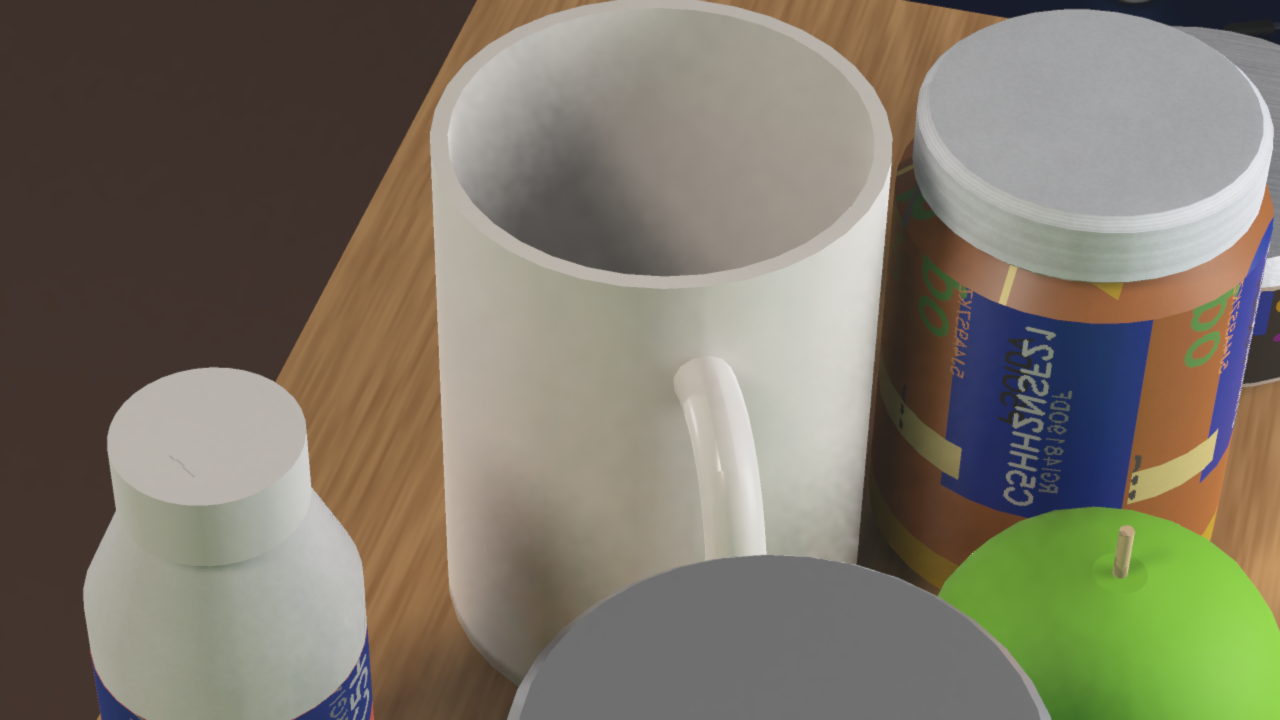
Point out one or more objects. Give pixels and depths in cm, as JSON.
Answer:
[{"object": "bottle", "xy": [223, 564], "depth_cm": 47.1}]

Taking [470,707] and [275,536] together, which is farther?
[470,707]

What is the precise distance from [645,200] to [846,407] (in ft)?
0.219

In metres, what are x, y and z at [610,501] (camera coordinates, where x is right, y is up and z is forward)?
(-0.005, -0.024, 0.535)

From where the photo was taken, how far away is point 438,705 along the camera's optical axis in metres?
0.576

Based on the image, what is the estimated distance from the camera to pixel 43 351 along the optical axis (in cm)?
237.3

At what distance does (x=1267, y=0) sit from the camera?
2694 mm

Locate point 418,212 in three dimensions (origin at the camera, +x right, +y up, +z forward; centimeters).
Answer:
(-4.8, 3.2, 67.9)

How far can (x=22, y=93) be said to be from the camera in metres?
2.604

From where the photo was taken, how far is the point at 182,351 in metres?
2.375

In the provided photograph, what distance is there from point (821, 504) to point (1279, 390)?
5.26 inches

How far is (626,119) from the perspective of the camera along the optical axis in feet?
1.877

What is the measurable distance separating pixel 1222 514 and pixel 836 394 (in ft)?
0.376

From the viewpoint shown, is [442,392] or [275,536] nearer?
[275,536]

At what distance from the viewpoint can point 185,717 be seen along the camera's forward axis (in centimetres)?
48.5

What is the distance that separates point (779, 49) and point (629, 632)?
6.13 inches

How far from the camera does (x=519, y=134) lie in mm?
562

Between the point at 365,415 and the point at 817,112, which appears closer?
the point at 817,112
